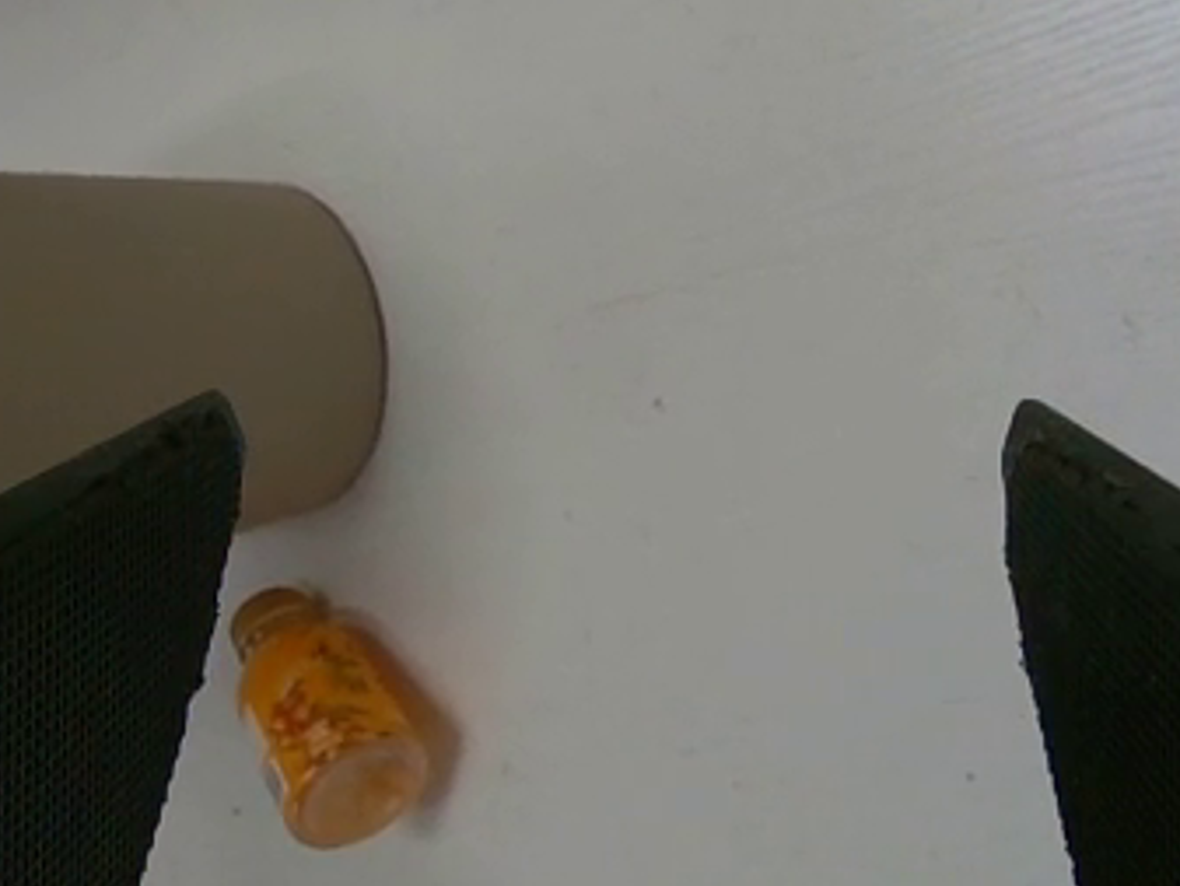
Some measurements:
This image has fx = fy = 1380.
Operator: Length of the orange bottle?
Robot: 0.119 m.
Operator: Does the orange bottle fit in 0.1 m of space side to side? (yes/no)
Robot: Yes.
Operator: Tell me the distance from the viewpoint to the orange bottle.
Robot: 0.564 m.
